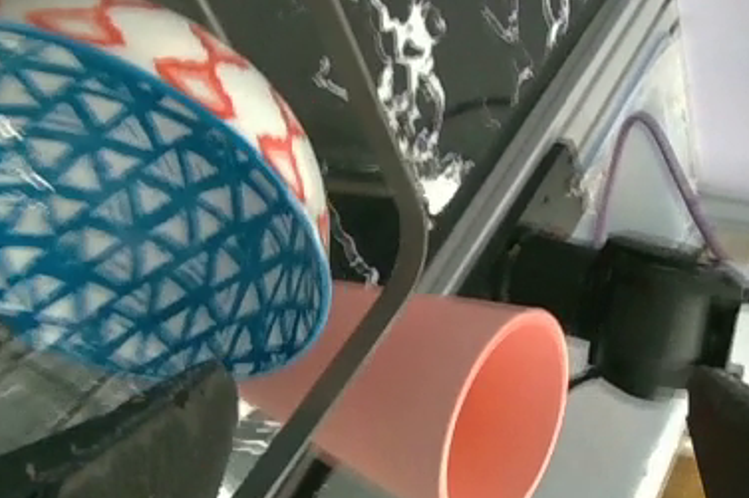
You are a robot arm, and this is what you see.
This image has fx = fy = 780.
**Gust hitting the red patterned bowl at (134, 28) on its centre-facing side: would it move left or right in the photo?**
left

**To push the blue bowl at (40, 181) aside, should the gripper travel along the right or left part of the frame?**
left

